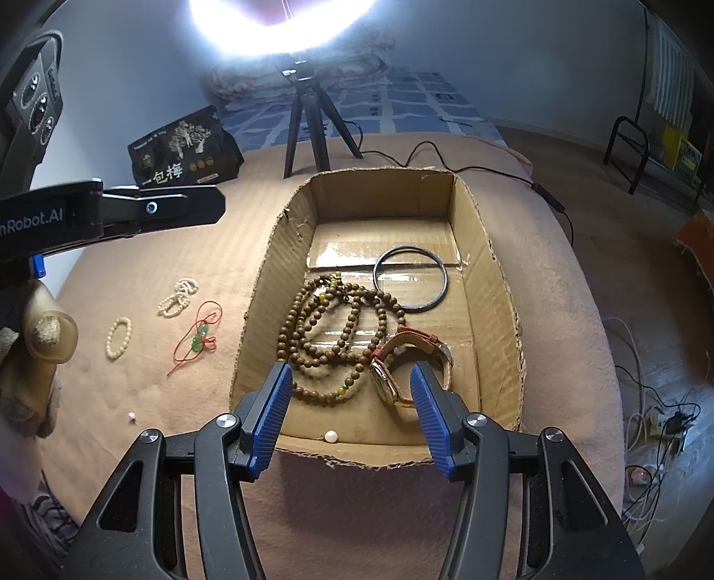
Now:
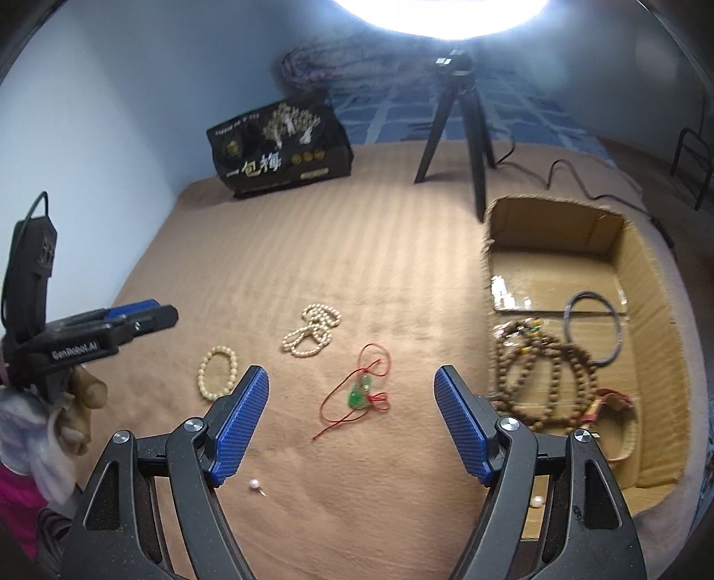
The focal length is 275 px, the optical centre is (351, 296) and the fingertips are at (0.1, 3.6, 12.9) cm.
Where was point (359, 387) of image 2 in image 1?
[198, 333]
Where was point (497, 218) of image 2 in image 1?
[317, 194]
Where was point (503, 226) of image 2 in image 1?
[326, 200]
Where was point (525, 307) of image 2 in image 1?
[336, 264]
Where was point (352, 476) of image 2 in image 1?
[188, 403]
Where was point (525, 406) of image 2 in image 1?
[319, 345]
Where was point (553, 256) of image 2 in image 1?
[383, 221]
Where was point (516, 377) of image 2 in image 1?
[310, 320]
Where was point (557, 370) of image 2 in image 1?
[353, 313]
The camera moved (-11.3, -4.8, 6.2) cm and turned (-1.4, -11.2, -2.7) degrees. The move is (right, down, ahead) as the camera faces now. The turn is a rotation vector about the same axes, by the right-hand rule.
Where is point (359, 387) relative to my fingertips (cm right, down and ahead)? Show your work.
Same point in image 1: (198, 333)
Lens distortion: too large to triangulate
Depth by eye ≈ 21.7 cm
Right of the camera ≈ 0.7 cm
Down from the camera ≈ 7.4 cm
Offset = (right, down, depth) − fingertips = (0.7, 7.4, 21.7) − (0.1, 3.6, 12.9) = (0.6, 3.8, 8.8) cm
Between the fingers? no
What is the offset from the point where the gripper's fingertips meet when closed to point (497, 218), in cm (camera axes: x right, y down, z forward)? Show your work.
Same point in image 1: (317, 194)
Lens distortion: too large to triangulate
Depth by eye ≈ 22.6 cm
Right of the camera ≈ 13.8 cm
Down from the camera ≈ -7.4 cm
Offset = (right, down, depth) − fingertips = (13.8, -7.4, 22.6) − (0.1, 3.6, 12.9) = (13.7, -11.0, 9.7) cm
Between the fingers? no
